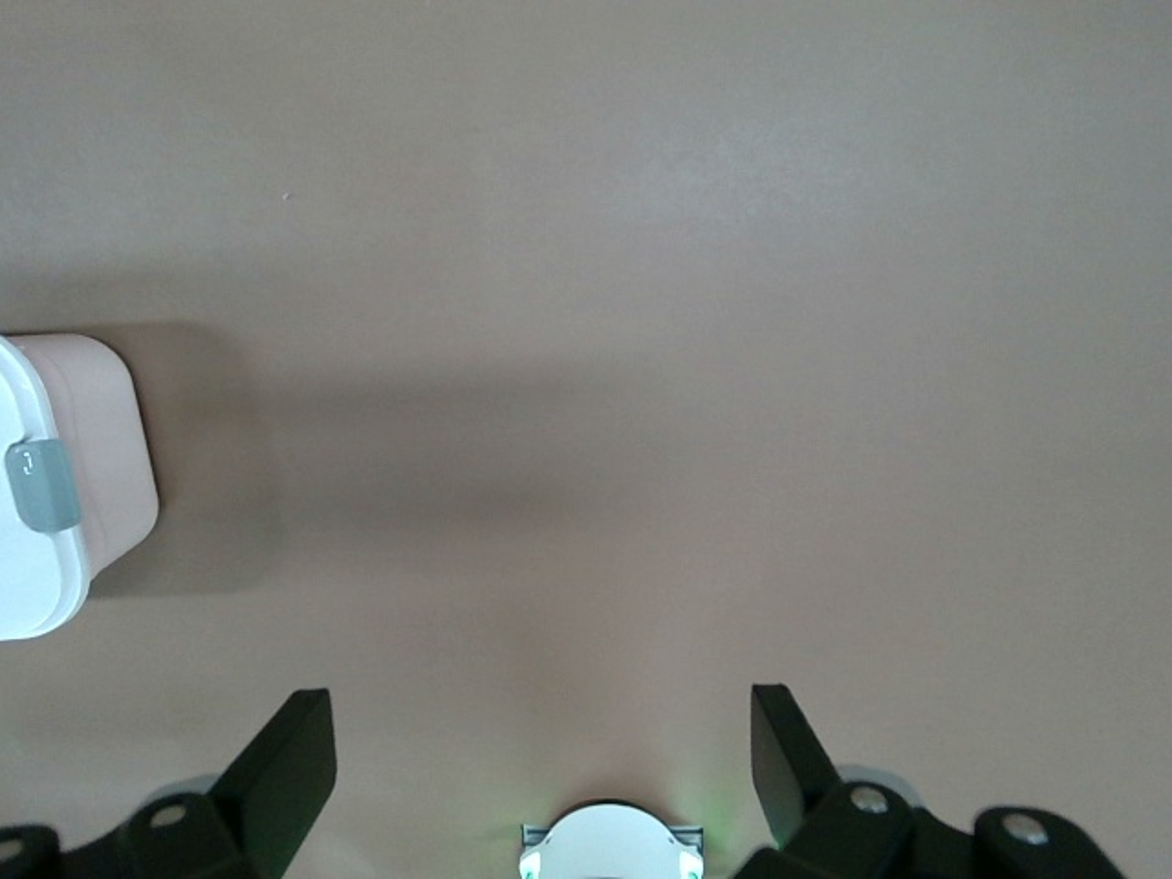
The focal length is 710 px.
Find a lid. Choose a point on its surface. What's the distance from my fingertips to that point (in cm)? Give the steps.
Where the fingertips would meet: pixel (543, 700), depth ≈ 16.4 cm
Lid: pixel (43, 550), depth ≈ 49.6 cm
Forward = object depth - fingertip depth = 49.6 - 16.4 = 33.2 cm
Right of the fingertips ≈ -37.7 cm
Down from the fingertips ≈ 1.7 cm
Distance = sqrt(forward^2 + right^2 + down^2) = sqrt(33.2^2 + (-37.7)^2 + 1.7^2) = 50.3 cm
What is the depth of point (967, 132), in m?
0.545
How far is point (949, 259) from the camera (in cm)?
56.9
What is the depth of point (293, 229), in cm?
58.5
